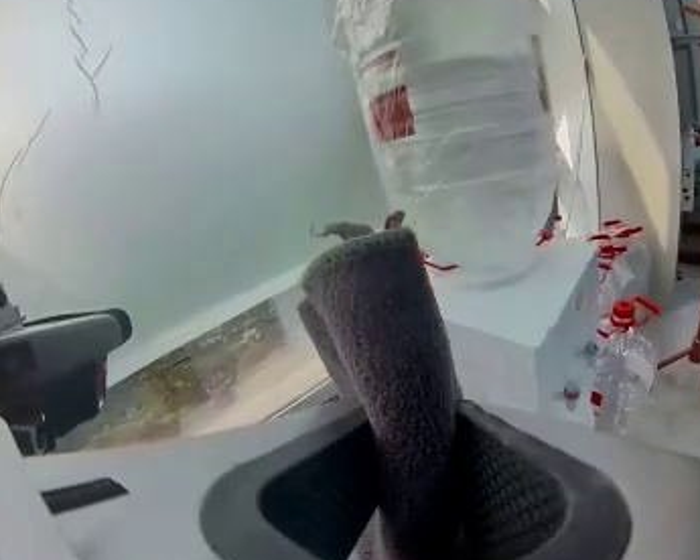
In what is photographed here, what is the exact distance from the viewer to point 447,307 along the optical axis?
1.304 feet

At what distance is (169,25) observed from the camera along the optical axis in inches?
22.37

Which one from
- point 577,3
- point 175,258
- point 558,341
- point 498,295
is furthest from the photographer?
point 577,3

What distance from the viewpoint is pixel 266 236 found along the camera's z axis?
825mm

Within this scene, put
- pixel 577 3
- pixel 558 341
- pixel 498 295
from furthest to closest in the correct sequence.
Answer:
1. pixel 577 3
2. pixel 498 295
3. pixel 558 341

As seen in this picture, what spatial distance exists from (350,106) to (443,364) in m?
0.961

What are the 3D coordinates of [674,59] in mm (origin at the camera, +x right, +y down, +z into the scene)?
(1322, -937, 638)

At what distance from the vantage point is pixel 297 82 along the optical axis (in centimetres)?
77.0

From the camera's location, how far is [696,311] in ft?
3.141

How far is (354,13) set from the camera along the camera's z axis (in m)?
0.296

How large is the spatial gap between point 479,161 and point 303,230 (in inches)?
25.37

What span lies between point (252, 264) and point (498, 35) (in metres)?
0.741

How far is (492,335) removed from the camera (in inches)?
12.90

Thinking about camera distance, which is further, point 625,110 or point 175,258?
point 625,110

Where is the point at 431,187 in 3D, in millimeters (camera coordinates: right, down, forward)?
(94, -110, 343)

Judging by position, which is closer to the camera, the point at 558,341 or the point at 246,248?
the point at 558,341

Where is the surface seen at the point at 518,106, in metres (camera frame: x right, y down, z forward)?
(0.175, -0.188, 0.265)

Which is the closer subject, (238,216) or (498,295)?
(498,295)

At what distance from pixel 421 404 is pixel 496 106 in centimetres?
30.8

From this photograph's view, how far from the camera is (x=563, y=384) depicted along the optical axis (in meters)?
0.371

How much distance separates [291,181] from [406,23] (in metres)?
0.613

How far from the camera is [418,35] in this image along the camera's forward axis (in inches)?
10.09

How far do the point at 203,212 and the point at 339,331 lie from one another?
0.751m
